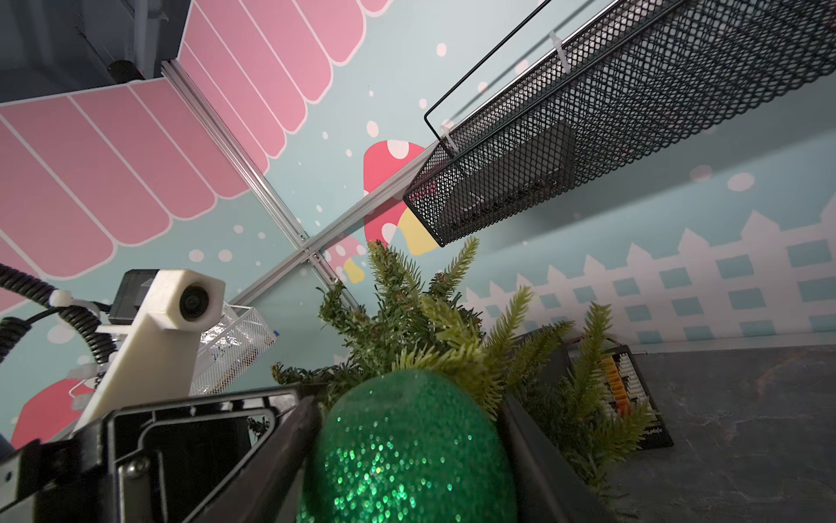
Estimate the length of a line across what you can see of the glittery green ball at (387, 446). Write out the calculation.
True size ≈ 4.8 cm
Endpoints: (315, 446), (502, 446)
Size in the image = 502 - 315 = 187 px
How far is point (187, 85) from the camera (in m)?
0.718
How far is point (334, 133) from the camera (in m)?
0.603
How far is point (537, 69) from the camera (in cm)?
34.7
